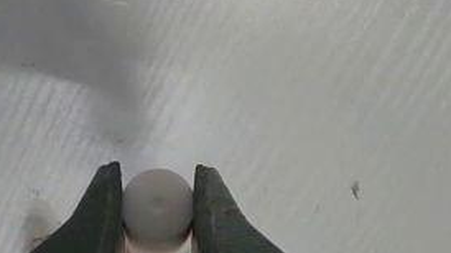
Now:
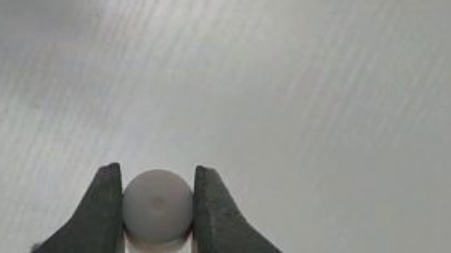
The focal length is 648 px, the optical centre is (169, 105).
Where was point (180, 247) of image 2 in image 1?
moved
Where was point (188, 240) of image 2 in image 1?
on the gripper
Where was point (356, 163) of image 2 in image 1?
out of view
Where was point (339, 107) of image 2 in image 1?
out of view
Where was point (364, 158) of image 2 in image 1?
out of view
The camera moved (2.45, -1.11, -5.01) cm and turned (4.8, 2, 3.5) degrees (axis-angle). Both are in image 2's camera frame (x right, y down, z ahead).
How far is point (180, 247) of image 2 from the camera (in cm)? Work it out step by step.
In image 1: it moved, so can't triangulate
Estimated depth ≈ 13.1 cm
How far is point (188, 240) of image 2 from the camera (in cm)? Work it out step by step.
In image 1: it moves with the camera, so can't triangulate
Estimated depth ≈ 13.2 cm
